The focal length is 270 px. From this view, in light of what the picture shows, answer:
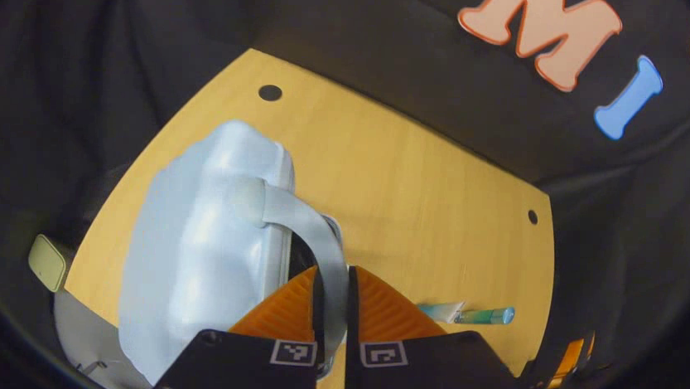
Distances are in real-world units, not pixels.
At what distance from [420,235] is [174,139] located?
0.506 m

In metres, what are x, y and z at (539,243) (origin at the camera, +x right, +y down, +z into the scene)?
(0.570, 0.186, 0.618)

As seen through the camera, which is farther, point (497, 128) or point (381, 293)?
point (497, 128)

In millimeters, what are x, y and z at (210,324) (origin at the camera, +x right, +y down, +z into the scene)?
(-66, 77, 106)

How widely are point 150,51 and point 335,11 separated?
569 millimetres

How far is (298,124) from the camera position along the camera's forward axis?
1.653 feet

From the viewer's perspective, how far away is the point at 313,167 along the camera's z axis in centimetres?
47.9

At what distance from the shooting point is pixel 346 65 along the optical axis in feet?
1.709

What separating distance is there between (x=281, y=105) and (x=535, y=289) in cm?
80.2

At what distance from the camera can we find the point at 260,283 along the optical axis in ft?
0.412

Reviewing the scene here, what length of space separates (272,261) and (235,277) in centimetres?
2.2

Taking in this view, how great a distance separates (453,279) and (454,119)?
0.407m

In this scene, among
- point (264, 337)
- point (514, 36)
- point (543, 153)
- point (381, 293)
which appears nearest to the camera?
point (264, 337)

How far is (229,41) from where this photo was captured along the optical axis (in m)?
0.513

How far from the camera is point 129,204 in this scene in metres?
0.320

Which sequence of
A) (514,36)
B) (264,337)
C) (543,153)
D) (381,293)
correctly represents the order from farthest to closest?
(543,153)
(514,36)
(381,293)
(264,337)

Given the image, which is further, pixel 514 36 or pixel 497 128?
pixel 497 128

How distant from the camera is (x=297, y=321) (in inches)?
3.61

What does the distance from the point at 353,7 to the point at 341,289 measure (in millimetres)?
501

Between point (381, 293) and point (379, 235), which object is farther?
point (379, 235)

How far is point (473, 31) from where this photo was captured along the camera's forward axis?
1.136 ft

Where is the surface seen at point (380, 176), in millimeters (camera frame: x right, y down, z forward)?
(71, -40, 524)

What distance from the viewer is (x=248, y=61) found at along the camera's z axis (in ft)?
1.715
